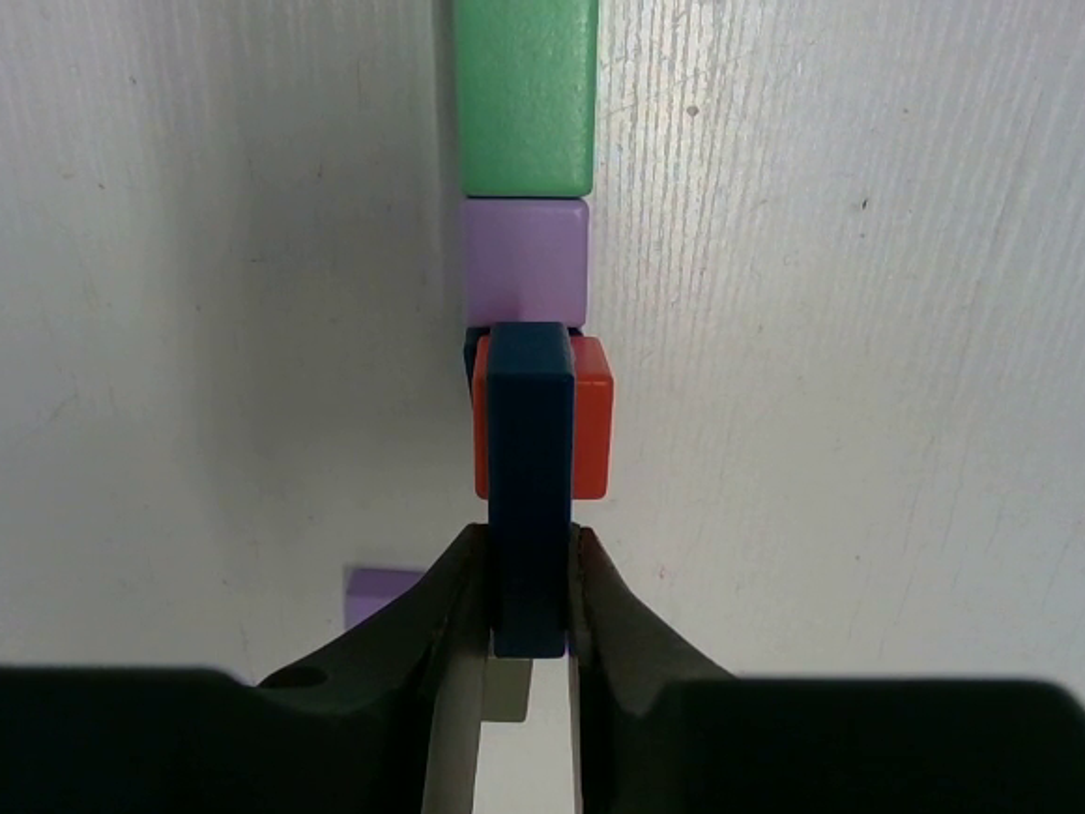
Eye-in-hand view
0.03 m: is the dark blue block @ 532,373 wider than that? no
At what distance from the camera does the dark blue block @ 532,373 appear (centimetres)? 11.9 cm
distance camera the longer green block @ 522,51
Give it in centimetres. 15.1 cm
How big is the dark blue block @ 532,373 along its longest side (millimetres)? 65 mm
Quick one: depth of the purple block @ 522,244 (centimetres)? 16.9 cm
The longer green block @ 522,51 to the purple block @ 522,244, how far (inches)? 1.6 in
